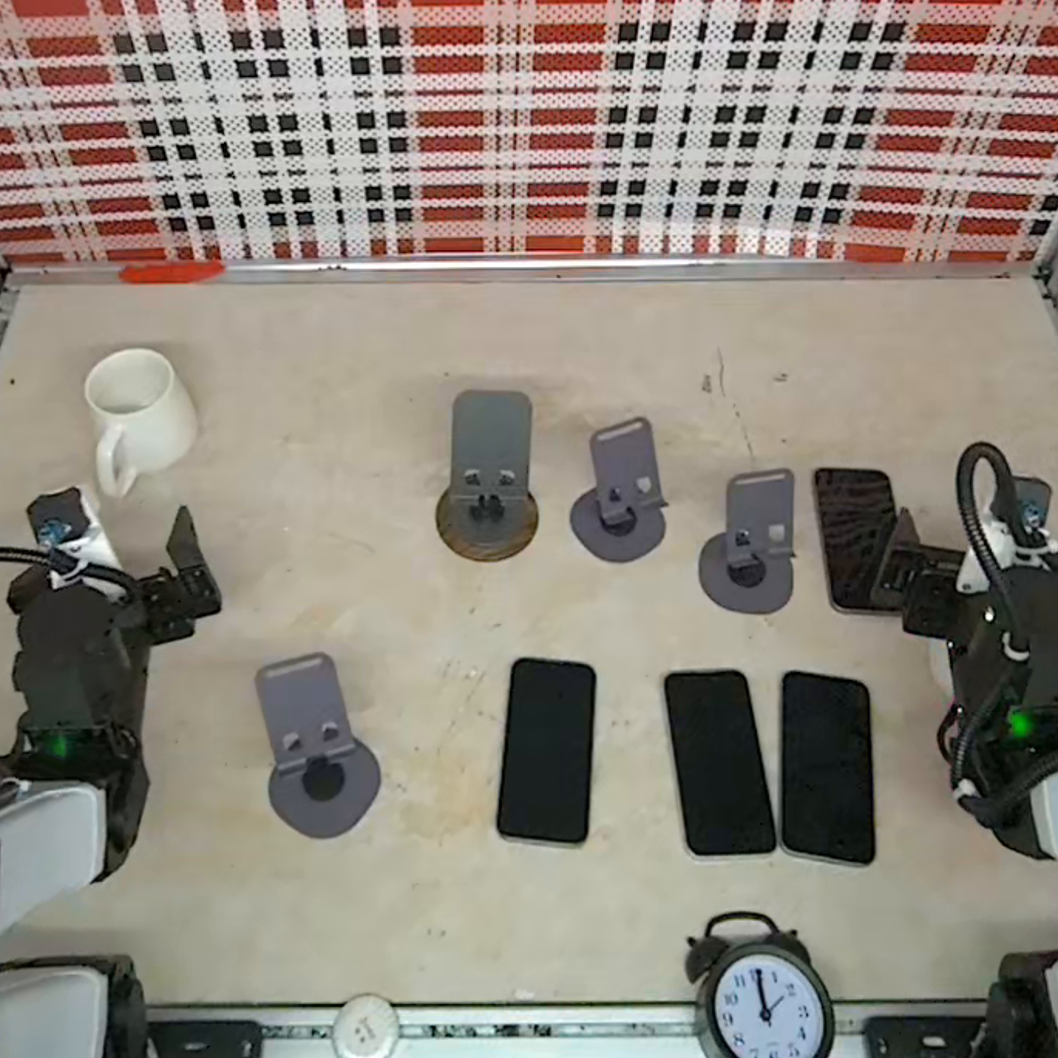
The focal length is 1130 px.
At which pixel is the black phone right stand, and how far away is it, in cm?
(827, 751), 88.9 cm
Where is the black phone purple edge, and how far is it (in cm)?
(723, 782), 87.5 cm
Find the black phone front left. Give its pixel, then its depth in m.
(544, 782), 0.876 m
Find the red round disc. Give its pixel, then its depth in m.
(150, 274), 1.298 m
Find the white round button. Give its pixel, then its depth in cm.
(363, 1029), 76.2 cm
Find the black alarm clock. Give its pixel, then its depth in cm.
(768, 1018), 74.9 cm
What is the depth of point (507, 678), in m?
0.93
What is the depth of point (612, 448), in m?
0.96
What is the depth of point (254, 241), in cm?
126.8
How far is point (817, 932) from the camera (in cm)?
81.2
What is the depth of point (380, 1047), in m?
0.76
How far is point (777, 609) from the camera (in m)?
0.97
